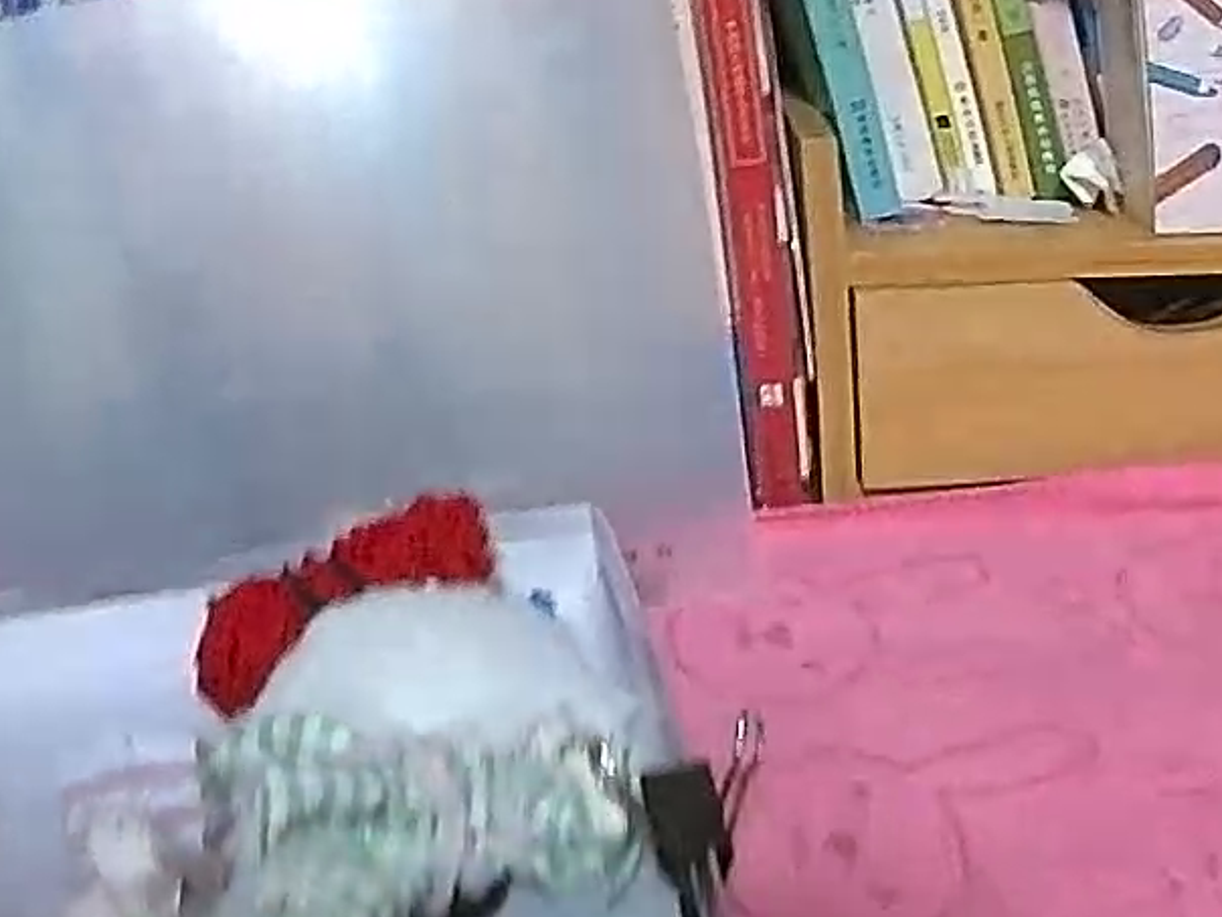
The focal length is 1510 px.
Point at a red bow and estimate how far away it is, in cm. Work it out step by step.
Position in the image: (440, 539)
Opposite edges: (197, 670), (484, 516)
Apparent size = √((484 − 197)² + (670 − 516)²) = 326 px
Physical size ≈ 9.2 cm
Depth = focal length × physical size ÷ apparent size = 1510 × 9.2 ÷ 326 = 42.6 cm
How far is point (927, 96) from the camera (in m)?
0.49
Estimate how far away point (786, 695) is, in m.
0.40
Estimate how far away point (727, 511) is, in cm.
45.7
